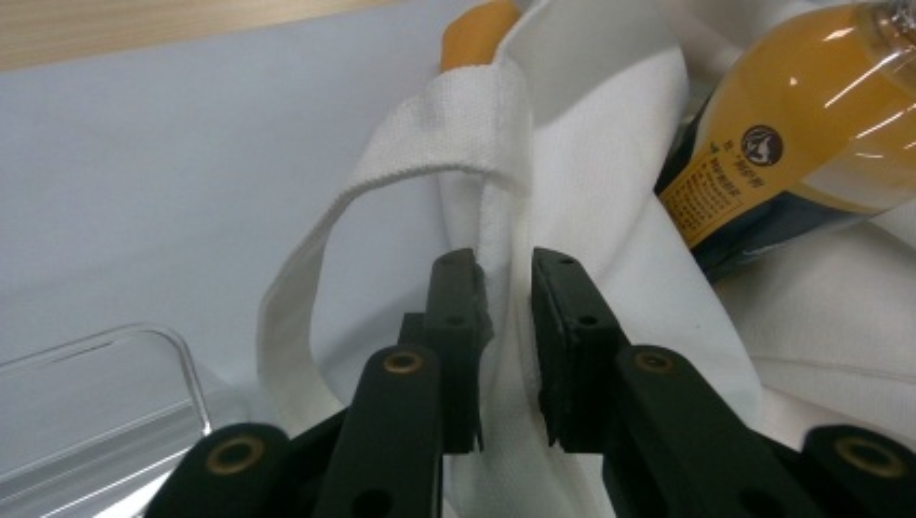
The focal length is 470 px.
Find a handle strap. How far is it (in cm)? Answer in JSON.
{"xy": [433, 130], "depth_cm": 8.9}
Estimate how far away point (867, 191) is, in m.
0.116
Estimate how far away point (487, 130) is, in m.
0.091
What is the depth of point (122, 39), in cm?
25.1
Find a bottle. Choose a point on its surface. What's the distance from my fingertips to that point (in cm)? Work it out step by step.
Where the fingertips would meet: at (500, 285), depth: about 11.2 cm
Bottle: at (789, 141), depth: about 11.7 cm
Ahead = object depth - fingertip depth = 11.7 - 11.2 = 0.5 cm
Right of the fingertips: about 7.3 cm
Down from the fingertips: about -3.6 cm
Distance = sqrt(ahead^2 + right^2 + down^2) = sqrt(0.5^2 + 7.3^2 + (-3.6)^2) = 8.2 cm
